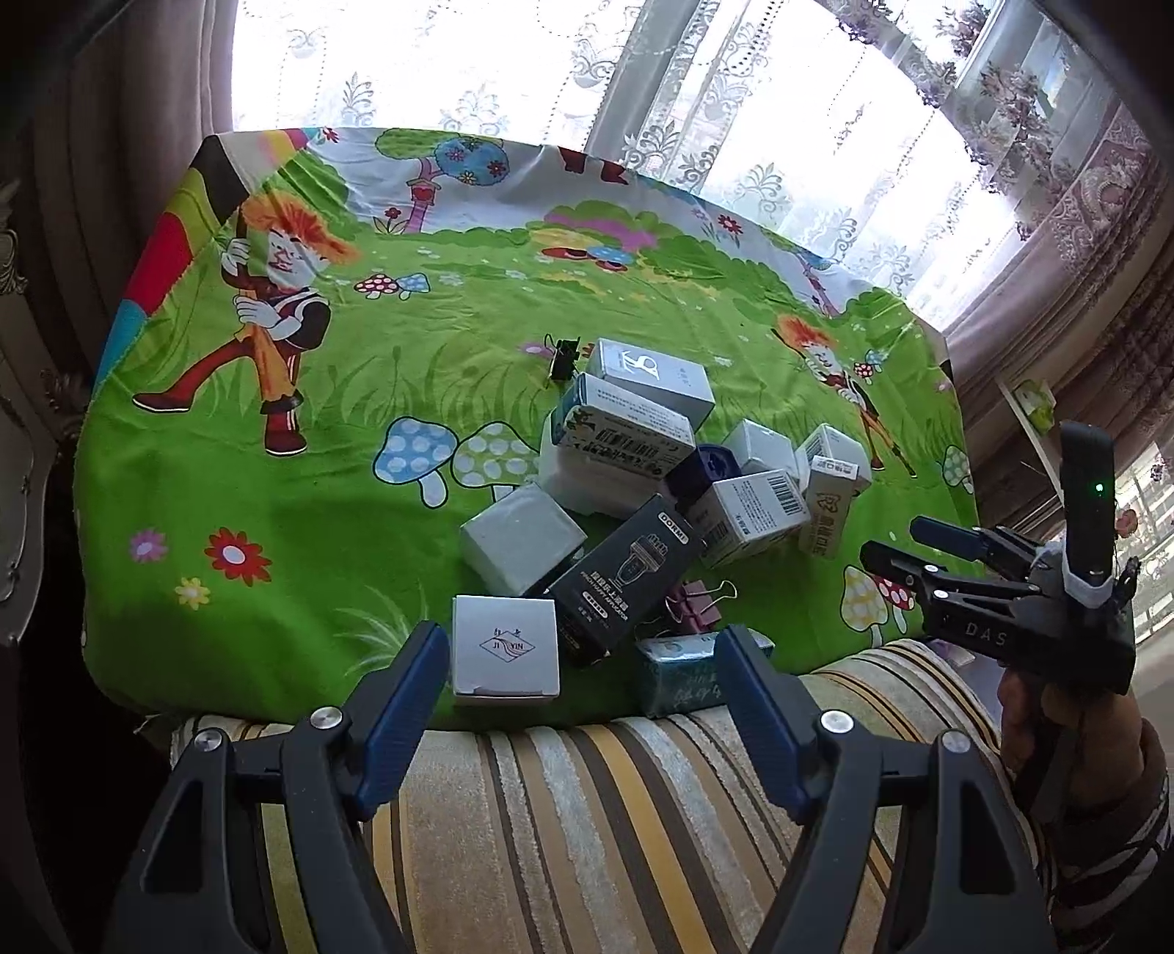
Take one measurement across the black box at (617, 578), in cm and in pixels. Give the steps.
Physical size ≈ 3.8 cm
Opposite edges: (592, 550), (649, 614)
Size in the image = √((649 − 592)² + (614 − 550)²) = 86 px
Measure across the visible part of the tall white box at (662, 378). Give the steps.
Physical size ≈ 9.1 cm
Opposite edges: (595, 343), (713, 405)
Size in the image = √((713 − 595)² + (405 − 343)²) = 133 px
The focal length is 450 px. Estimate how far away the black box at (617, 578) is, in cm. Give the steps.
Distance from the camera = focal length × physical size / size in the image = 450 × 3.8 / 86 = 19.9 cm
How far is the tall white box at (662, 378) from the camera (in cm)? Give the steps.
Distance from the camera = focal length × physical size / size in the image = 450 × 9.1 / 133 = 30.8 cm
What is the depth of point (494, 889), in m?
0.10
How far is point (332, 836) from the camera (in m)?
0.04
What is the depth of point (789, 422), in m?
0.38
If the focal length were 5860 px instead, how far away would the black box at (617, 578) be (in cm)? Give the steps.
Distance from the camera = focal length × physical size / size in the image = 5860 × 3.8 / 86 = 258.9 cm
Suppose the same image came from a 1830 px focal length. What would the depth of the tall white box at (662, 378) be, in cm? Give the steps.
Distance from the camera = focal length × physical size / size in the image = 1830 × 9.1 / 133 = 125.2 cm
